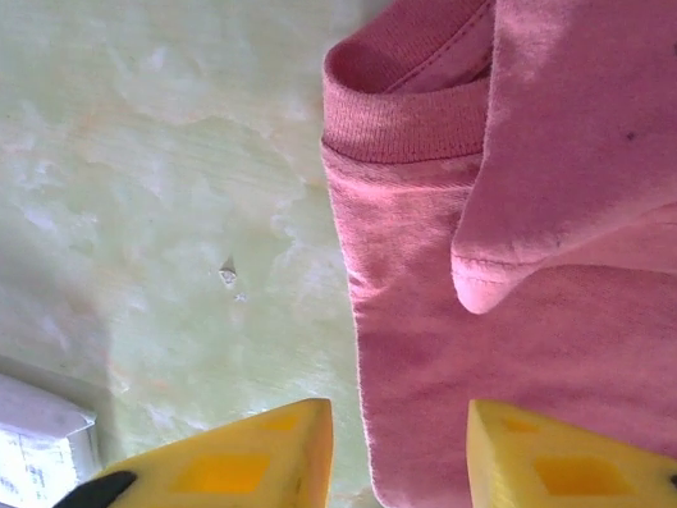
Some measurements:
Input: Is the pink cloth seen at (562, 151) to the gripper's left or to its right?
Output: right
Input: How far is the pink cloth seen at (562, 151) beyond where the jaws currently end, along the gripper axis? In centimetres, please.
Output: 3.6
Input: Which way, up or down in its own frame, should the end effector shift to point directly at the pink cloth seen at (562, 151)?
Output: up
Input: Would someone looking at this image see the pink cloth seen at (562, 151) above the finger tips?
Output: yes
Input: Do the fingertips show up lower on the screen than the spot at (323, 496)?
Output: no
